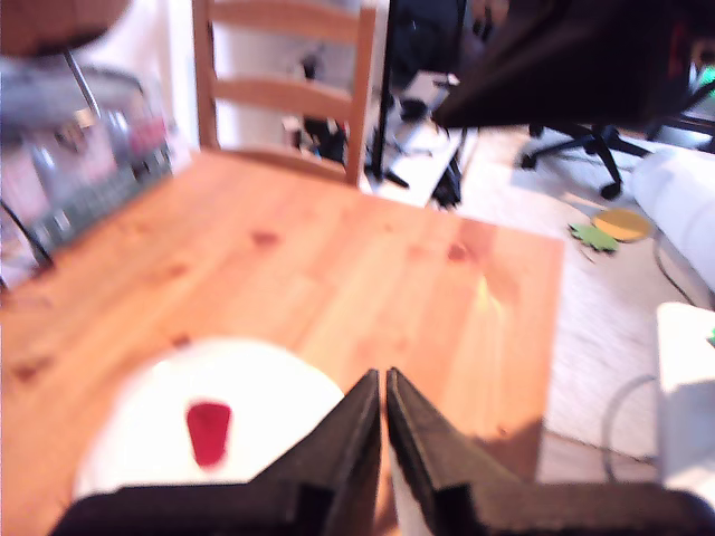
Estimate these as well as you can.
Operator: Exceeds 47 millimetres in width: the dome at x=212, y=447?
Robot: No
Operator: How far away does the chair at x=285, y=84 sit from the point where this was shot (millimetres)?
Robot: 823 millimetres
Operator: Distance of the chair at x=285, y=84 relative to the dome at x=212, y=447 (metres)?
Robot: 0.669 metres
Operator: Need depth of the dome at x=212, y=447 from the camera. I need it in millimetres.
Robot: 300 millimetres
